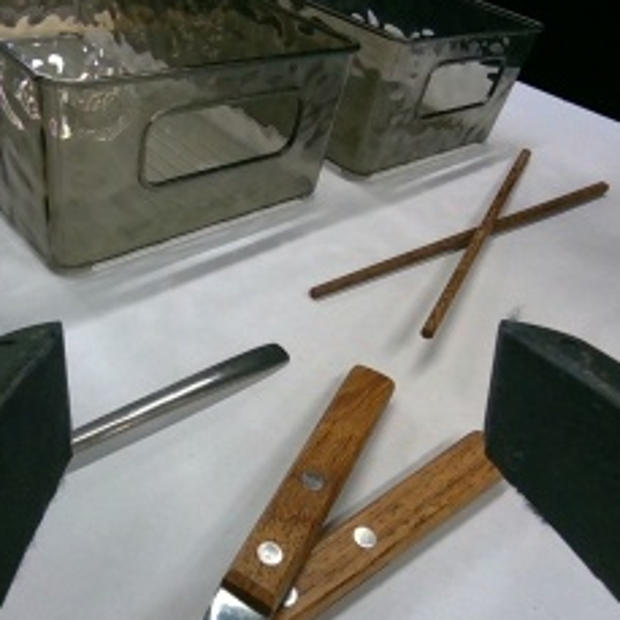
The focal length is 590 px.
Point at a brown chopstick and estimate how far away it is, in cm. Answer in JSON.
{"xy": [578, 198], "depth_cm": 35.6}
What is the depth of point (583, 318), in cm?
26.5
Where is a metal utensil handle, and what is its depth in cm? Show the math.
Position in the image: (285, 532)
Edge pixels: (287, 473), (334, 500)
Span in pixels = sqrt((334 - 287)^2 + (500 - 473)^2) = 54 px
Actual span: about 1.4 cm
Distance = focal length * actual span / span in pixels = 590 * 1.4 / 54 = 15.3 cm
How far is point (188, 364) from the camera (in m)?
0.206
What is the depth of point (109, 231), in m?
0.228
